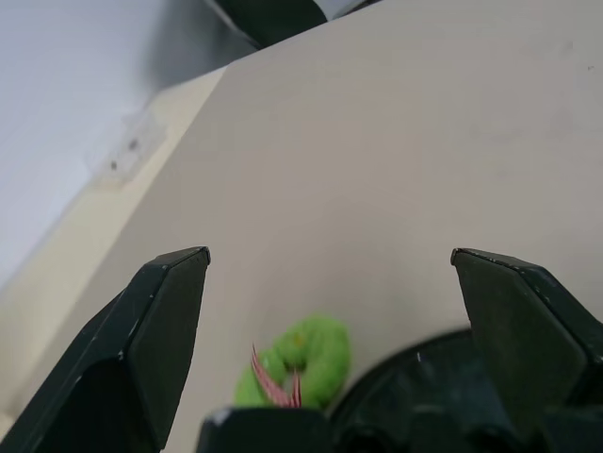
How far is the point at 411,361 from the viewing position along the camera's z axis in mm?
171

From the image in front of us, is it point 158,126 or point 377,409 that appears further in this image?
point 158,126

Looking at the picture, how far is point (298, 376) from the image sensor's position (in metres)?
0.197

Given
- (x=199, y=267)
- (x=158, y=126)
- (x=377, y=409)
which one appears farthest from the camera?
(x=158, y=126)

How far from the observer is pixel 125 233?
1.486 feet

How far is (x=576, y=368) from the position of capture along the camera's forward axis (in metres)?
0.060

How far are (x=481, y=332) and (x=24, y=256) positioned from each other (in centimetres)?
65.8

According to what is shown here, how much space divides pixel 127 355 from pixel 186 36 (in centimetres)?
93.3

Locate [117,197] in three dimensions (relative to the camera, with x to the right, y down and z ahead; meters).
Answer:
(-0.267, -0.044, 0.539)

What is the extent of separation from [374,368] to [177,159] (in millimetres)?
415

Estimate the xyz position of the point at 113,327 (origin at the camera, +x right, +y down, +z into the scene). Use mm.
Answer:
(-31, 17, 62)

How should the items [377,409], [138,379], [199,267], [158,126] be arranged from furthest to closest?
[158,126] → [377,409] → [199,267] → [138,379]

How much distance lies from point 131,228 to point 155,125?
0.262m

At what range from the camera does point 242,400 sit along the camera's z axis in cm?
20.4

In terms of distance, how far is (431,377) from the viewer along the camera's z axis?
6.44 inches

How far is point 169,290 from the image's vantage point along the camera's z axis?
0.073m

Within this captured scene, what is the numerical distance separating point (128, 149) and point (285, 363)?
55.9 cm

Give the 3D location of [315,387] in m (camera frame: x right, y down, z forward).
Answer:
(0.007, 0.080, 0.187)

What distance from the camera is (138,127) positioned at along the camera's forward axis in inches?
26.90

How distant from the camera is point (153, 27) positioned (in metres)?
0.783

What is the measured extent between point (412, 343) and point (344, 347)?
1.39 inches

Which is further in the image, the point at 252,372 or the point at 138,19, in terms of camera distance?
the point at 138,19

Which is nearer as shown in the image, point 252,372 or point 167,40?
point 252,372
